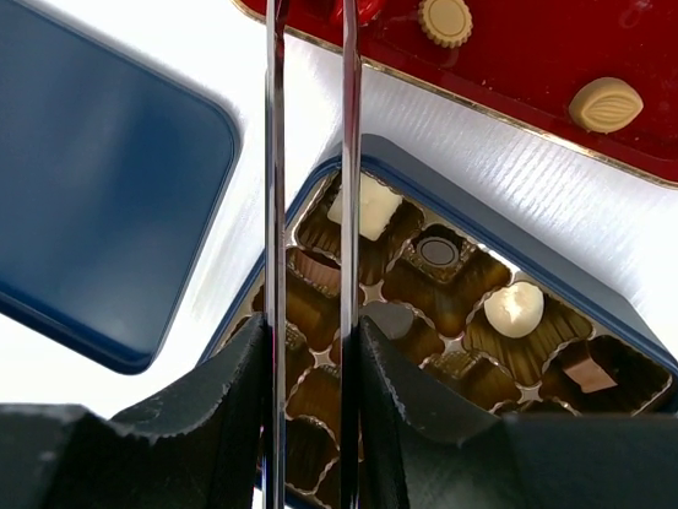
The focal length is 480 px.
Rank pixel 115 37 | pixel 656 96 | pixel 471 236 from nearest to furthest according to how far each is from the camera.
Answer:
pixel 471 236 → pixel 656 96 → pixel 115 37

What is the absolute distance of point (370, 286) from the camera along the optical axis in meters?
0.21

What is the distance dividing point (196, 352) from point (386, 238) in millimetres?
152

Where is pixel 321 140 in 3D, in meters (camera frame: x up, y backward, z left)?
(0.056, -0.236, 0.009)

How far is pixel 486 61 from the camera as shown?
0.692 ft

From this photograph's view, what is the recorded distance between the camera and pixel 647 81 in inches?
8.13

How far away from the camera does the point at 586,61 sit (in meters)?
0.21

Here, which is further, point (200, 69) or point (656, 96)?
point (200, 69)

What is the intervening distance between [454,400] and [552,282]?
125 millimetres

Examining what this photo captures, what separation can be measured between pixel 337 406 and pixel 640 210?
17.8cm

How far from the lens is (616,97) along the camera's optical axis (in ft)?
0.65

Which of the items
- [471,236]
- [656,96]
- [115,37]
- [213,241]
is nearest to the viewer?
[471,236]

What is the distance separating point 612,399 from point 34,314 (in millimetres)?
341

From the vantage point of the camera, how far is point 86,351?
0.31 m

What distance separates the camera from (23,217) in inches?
10.98

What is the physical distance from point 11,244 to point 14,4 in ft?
0.45

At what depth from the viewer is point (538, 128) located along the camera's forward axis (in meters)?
0.20

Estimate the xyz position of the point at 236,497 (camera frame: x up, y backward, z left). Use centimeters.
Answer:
(-3.9, -7.6, 1.7)

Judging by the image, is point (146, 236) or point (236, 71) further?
point (146, 236)

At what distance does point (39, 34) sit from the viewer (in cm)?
23.4

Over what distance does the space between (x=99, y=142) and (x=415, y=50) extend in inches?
6.66

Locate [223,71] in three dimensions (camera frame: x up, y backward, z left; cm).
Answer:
(8.8, -23.0, 5.6)
